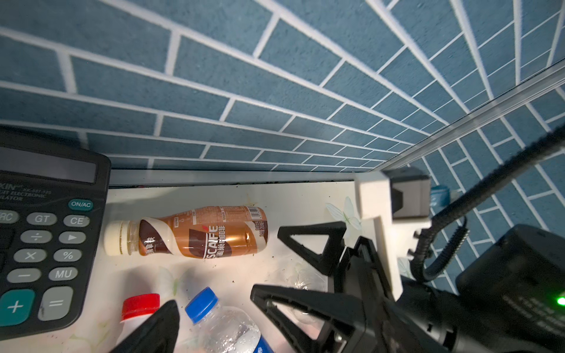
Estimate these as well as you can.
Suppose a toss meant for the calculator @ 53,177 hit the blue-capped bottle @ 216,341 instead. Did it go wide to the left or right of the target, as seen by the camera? right
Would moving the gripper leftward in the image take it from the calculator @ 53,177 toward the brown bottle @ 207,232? no
